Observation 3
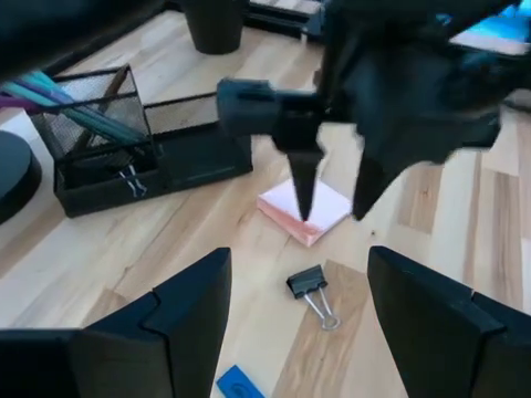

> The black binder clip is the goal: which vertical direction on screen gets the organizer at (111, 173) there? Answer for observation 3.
Down.
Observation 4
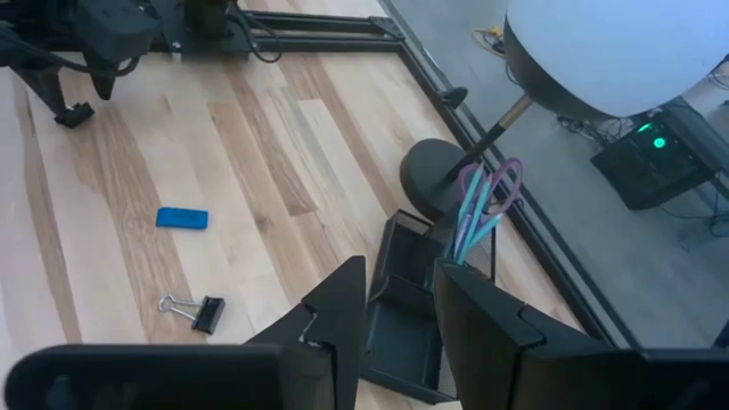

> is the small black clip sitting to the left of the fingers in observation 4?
Yes.
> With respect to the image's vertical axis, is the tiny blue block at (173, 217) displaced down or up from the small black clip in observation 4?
Up.
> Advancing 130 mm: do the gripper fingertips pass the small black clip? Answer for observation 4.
No.
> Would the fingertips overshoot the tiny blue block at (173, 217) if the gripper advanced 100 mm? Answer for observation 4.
No.
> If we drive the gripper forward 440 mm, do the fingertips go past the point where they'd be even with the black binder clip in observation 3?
Yes.
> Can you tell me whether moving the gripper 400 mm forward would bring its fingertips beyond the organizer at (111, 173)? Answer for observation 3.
Yes.
